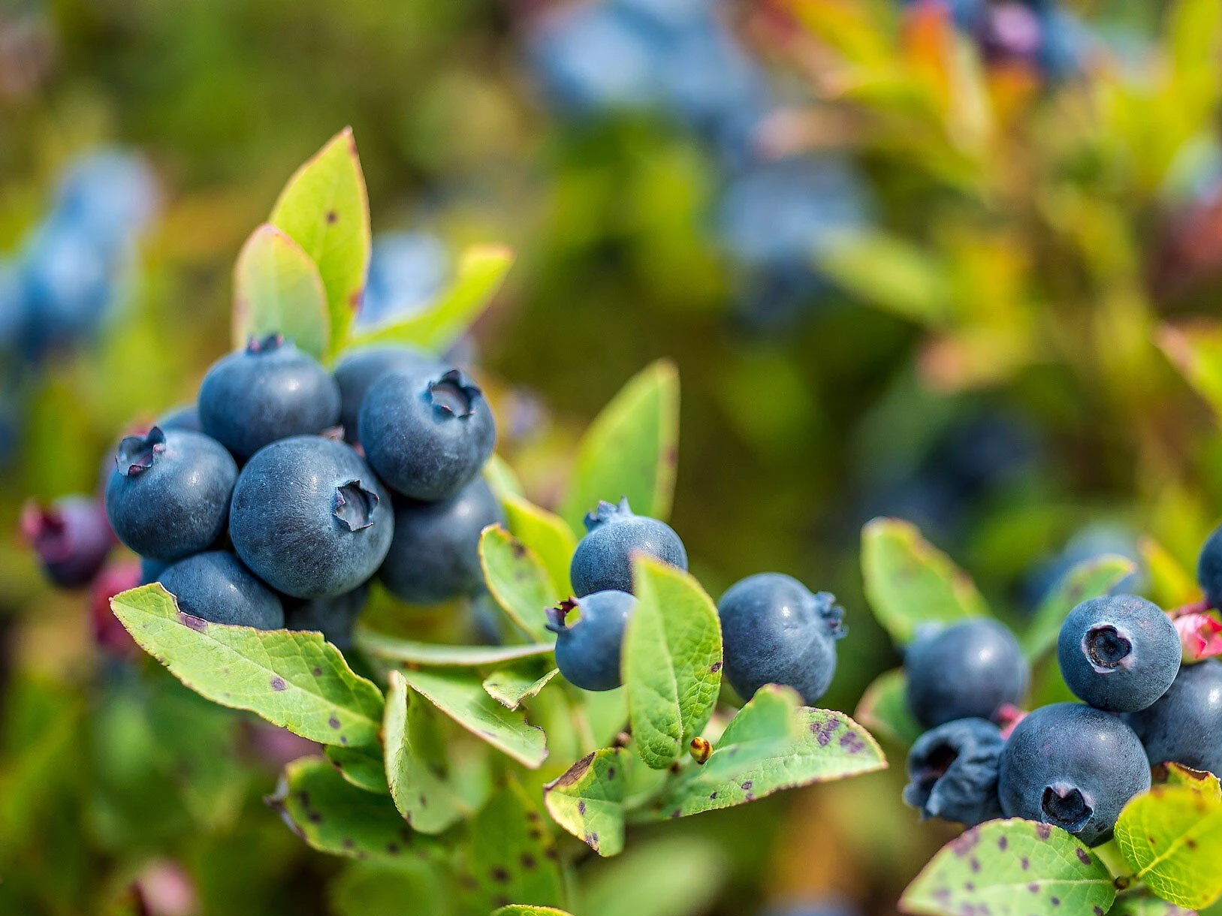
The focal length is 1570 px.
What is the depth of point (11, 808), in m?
0.12
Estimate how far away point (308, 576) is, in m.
0.09
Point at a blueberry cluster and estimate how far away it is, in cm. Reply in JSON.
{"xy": [1111, 693], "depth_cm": 9.1}
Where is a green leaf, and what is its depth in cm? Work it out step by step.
Pixel: (257, 670)
Edges: (110, 604), (378, 722)
Size in the image = √((378 − 110)² + (722 − 604)²) = 293 px
True size ≈ 1.7 cm
Depth = focal length × true size ÷ size in the image = 1570 × 1.7 ÷ 293 = 9.1 cm
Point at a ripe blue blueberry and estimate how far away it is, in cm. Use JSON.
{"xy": [310, 517], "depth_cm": 9.1}
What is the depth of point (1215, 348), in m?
0.13
